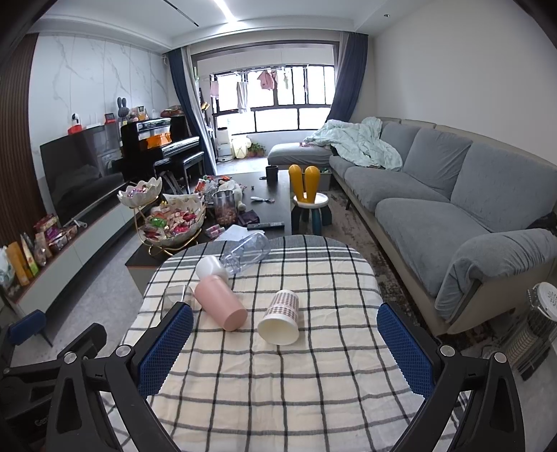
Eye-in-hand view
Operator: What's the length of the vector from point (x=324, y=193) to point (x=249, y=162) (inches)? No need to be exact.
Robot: 90
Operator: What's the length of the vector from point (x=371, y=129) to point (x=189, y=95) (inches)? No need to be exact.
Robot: 107
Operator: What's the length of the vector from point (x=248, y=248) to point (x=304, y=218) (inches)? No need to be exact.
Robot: 44
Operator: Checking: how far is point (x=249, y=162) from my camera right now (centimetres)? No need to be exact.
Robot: 424
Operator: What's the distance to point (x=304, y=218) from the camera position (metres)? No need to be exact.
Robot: 1.63
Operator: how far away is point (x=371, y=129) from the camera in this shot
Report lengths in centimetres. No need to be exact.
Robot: 233
